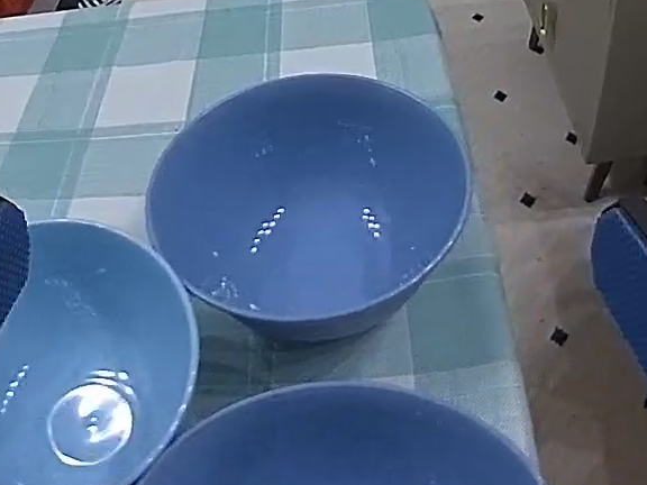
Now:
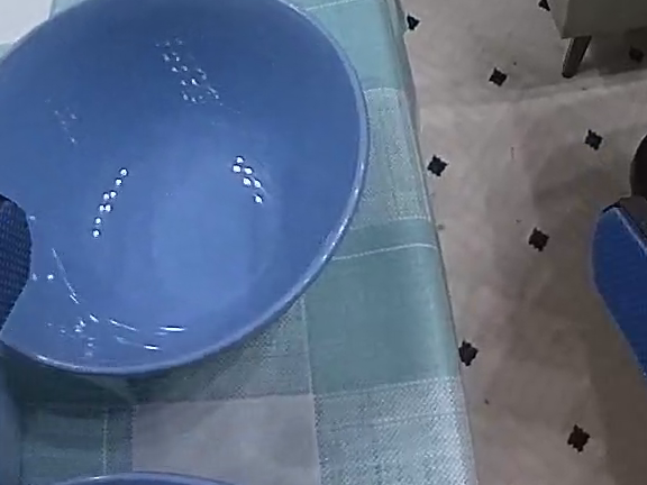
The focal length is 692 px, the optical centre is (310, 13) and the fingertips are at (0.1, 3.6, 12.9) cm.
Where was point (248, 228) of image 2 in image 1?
[364, 258]
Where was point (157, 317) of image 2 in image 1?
[288, 311]
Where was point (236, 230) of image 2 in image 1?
[354, 261]
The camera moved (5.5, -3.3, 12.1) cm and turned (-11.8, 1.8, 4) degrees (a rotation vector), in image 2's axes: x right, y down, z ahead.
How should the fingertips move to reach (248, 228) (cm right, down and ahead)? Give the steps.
Same point in image 1: (364, 258)
Lens distortion: small
Corrected for the turn = (364, 258) rotated by (11.8, -1.8, -4) degrees = (351, 103)
Disparity in y = 103 - 228 = -125 px
Pixels from centre = 103 - 13 = 90 px
Depth = (focal length * move down - pixels from centre * move ahead) / disparity = (692 * (-3.3) - 90 * 12.1) / (-125) = (-2283.6 - 1089) / (-125) = -3372.6 / (-125) = 27.0 cm
Right of the camera ~ -2.5 cm
Down from the camera ~ 8.7 cm
From the fingertips = (right, down, depth) - fingertips = (-2.5, 8.7, 27.0) - (0.1, 3.6, 12.9) = (-2.6, 5.1, 14.1) cm
Between the fingers? no
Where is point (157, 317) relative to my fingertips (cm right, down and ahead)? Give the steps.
Same point in image 1: (288, 311)
Lens distortion: large, but it mostly cancels out here
Corrected for the turn = (288, 311) rotated by (11.8, -1.8, -4) degrees = (283, 156)
Disparity in y = 156 - 317 = -161 px
Pixels from centre = 156 - 13 = 143 px
Depth = (focal length * move down - pixels from centre * move ahead) / disparity = (692 * (-3.3) - 143 * 12.1) / (-161) = (-2283.6 - 1730.3) / (-161) = -4013.9 / (-161) = 24.9 cm
Right of the camera ~ -6.0 cm
Down from the camera ~ 12.0 cm
From the fingertips = (right, down, depth) - fingertips = (-6.0, 12.0, 24.9) - (0.1, 3.6, 12.9) = (-6.1, 8.4, 12.0) cm
Between the fingers? no
